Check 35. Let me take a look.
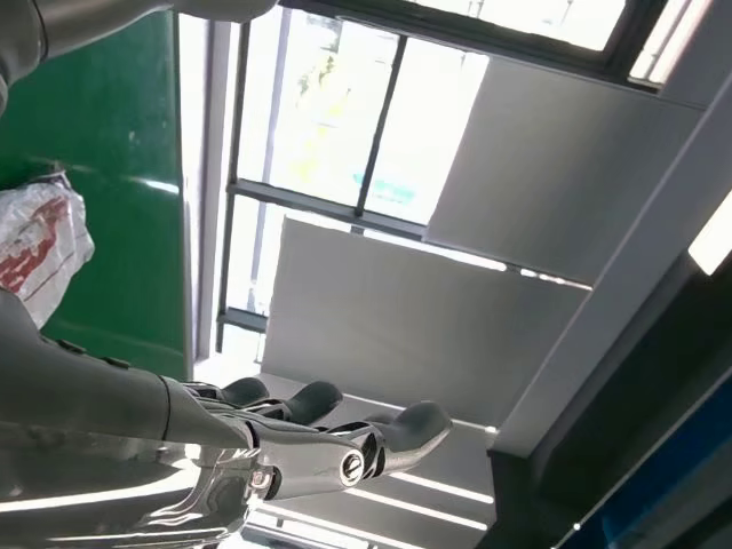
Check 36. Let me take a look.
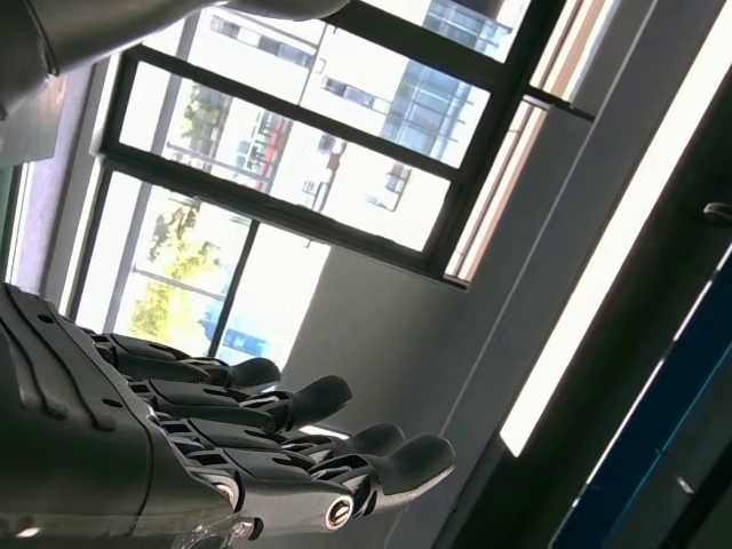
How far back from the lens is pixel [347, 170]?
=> 2.88 m
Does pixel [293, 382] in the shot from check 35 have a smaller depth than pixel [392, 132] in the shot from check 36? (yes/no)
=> no
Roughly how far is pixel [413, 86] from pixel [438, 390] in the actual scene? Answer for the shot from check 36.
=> 1.84 m
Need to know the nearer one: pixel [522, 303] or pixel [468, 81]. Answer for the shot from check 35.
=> pixel [468, 81]
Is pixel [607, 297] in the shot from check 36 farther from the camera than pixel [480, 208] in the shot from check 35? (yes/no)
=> no
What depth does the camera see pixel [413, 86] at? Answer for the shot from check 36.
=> 2.84 m
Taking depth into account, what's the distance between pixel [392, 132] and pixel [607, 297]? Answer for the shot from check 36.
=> 1.49 m
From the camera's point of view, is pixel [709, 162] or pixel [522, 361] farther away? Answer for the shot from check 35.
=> pixel [522, 361]
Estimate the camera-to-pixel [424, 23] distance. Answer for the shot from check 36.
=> 2.77 m
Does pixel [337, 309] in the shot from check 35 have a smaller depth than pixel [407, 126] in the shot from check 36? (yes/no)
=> no
